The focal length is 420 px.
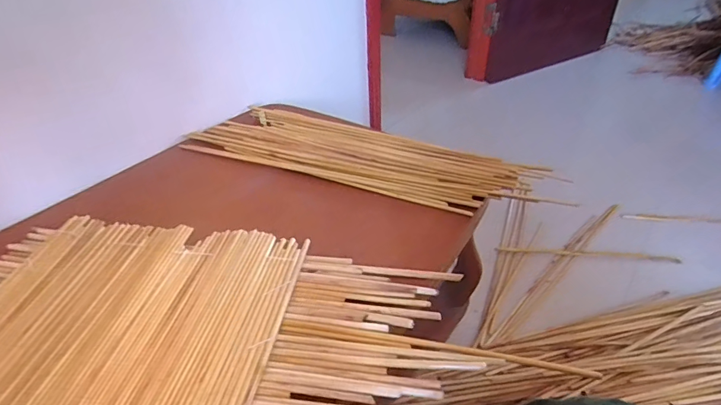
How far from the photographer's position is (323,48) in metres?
1.153

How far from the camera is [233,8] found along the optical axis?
3.379ft

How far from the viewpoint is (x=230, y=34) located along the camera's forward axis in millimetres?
1047

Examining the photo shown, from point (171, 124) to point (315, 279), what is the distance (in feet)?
2.272

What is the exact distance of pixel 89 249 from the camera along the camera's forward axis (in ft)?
1.878

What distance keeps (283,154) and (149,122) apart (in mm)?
411

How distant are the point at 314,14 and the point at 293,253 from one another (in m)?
0.787

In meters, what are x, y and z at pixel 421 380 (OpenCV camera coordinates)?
(0.059, 0.173, 0.413)

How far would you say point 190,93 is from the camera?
1.031 meters

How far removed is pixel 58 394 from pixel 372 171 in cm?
49.2

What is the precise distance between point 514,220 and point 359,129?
0.545 metres

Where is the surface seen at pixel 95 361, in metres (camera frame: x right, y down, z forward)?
(-0.277, 0.167, 0.445)

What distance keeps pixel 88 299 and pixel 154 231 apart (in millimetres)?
122

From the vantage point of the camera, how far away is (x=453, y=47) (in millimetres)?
2622

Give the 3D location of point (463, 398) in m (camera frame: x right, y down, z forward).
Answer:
(0.187, 0.357, 0.772)

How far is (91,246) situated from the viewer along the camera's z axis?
1.894 ft

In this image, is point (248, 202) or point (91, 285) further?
point (248, 202)

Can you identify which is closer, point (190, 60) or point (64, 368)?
point (64, 368)

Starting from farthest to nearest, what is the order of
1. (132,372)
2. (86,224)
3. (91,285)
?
(86,224) > (91,285) > (132,372)

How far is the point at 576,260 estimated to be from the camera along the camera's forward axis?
107.0 centimetres

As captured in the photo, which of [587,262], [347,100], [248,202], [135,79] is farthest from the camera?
[347,100]

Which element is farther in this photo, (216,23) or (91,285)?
(216,23)

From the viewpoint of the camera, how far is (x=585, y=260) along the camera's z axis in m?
1.063
